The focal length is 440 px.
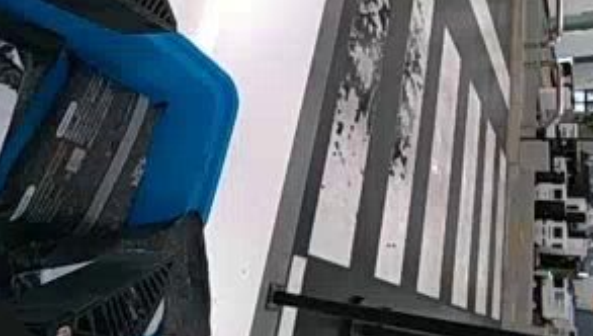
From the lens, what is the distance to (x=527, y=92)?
7.256 metres

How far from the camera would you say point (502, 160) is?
234.07 inches

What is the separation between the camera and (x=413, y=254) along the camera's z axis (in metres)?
3.047

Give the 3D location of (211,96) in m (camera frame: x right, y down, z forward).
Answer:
(-0.066, -0.057, 0.346)

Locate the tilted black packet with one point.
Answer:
(193, 284)

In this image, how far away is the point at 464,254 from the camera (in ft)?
13.626

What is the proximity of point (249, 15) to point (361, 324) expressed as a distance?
2109mm

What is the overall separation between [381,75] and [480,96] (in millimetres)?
2760

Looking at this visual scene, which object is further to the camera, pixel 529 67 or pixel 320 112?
pixel 529 67

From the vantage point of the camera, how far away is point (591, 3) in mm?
9516

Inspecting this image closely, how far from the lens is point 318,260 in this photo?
6.678 feet

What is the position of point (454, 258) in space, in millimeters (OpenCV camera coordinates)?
(1415, 805, 3886)

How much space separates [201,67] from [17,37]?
0.375 ft

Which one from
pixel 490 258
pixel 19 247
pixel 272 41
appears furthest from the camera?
pixel 490 258

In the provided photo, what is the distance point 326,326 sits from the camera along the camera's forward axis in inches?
82.62

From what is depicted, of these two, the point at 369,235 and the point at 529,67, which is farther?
the point at 529,67

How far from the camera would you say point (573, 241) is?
8530 millimetres

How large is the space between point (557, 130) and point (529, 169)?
98.72 inches
